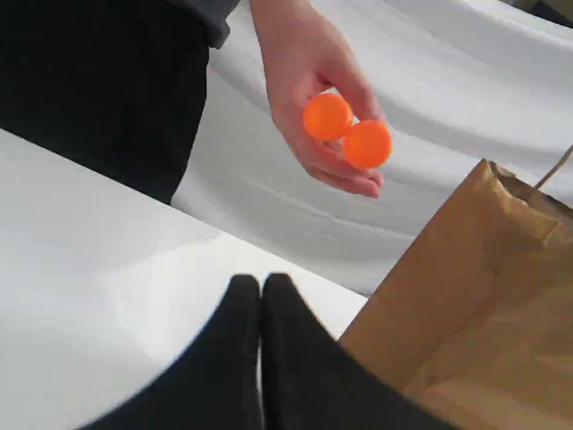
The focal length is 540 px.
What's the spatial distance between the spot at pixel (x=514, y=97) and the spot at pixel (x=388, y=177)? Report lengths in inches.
About 14.2 in.
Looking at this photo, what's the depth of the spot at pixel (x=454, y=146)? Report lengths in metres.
About 1.433 m.
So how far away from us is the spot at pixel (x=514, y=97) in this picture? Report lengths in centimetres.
About 125.3 cm.
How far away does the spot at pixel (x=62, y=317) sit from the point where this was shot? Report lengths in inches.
About 17.2 in.
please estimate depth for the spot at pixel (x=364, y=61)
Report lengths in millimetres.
About 1218 mm.
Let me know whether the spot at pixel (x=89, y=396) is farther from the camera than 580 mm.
No.
